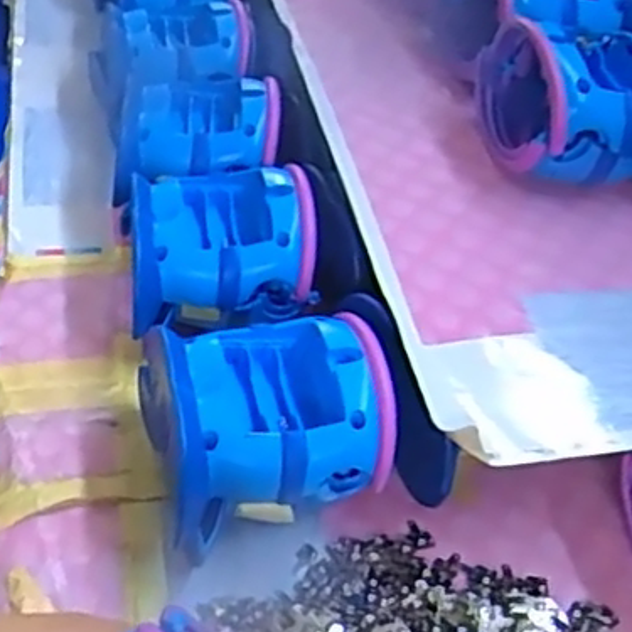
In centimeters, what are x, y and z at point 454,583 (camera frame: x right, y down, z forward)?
(5.3, 10.4, 37.7)

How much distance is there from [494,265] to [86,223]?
22.9cm

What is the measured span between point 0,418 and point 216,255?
0.122 metres

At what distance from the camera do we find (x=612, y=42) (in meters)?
0.473

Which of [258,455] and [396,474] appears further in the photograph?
[396,474]

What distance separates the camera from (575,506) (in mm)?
410

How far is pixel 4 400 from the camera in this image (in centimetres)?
41.9

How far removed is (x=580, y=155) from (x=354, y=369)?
159 millimetres

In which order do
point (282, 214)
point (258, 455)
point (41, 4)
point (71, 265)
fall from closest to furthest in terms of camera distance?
1. point (258, 455)
2. point (282, 214)
3. point (71, 265)
4. point (41, 4)

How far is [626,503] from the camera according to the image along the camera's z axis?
40.8 centimetres

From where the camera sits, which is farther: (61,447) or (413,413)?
(61,447)

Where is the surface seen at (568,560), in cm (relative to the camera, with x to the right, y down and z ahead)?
(10.2, 9.9, 39.8)

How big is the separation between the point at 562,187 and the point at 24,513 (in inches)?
11.26

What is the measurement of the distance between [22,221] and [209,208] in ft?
0.385

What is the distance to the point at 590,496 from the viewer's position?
1.355 feet

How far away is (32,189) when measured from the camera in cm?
53.4

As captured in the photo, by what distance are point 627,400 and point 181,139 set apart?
25.8cm

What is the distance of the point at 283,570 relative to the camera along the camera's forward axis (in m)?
0.372

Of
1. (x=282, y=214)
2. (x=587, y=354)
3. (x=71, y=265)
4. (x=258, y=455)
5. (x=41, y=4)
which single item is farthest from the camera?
(x=41, y=4)

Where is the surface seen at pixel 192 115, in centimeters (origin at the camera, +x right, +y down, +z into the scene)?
(-7.0, -11.3, 53.2)

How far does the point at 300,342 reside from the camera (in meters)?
0.391

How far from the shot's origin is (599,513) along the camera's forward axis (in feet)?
1.348

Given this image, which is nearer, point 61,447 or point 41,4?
point 61,447
